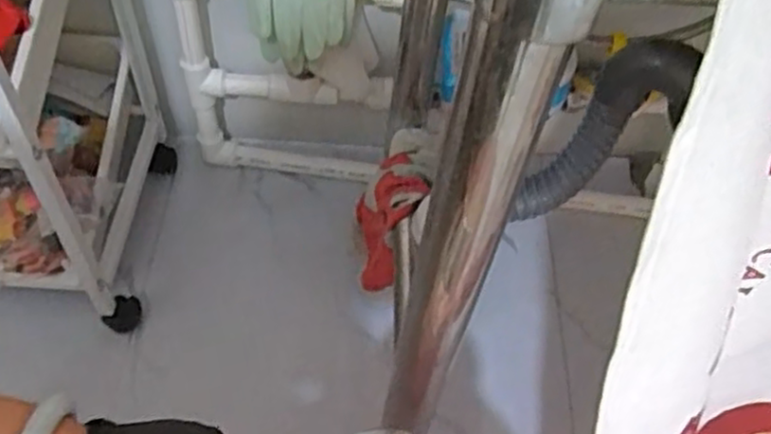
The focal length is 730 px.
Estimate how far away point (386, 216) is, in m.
0.708
